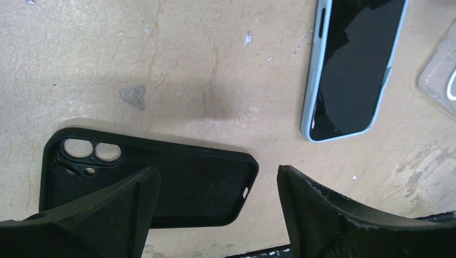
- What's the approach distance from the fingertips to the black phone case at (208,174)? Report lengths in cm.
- About 2.1 cm, forward only.
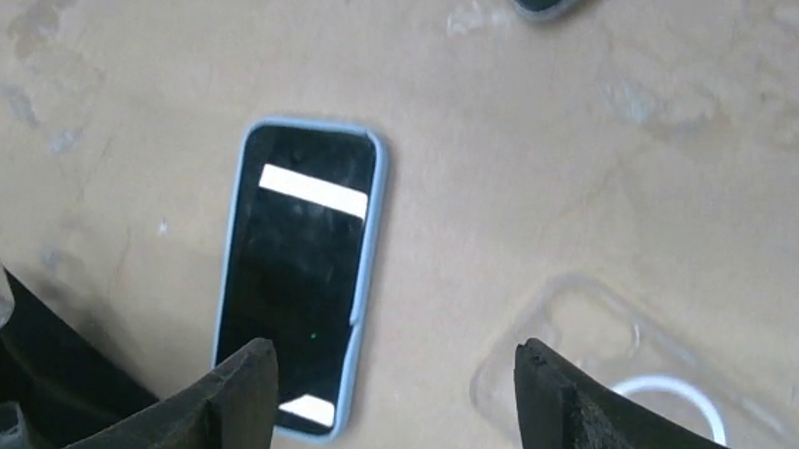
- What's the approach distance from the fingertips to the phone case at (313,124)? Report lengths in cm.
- About 16.0 cm, forward only.
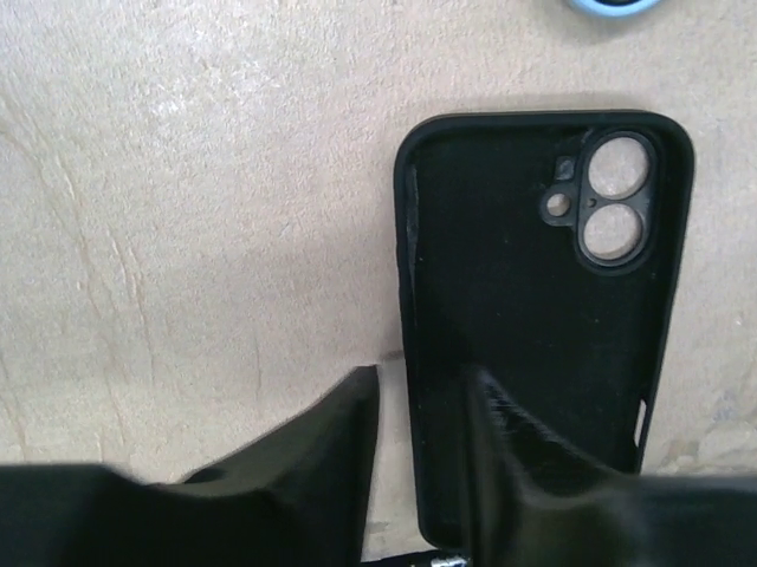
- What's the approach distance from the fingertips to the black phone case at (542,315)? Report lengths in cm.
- About 1.5 cm, forward only.
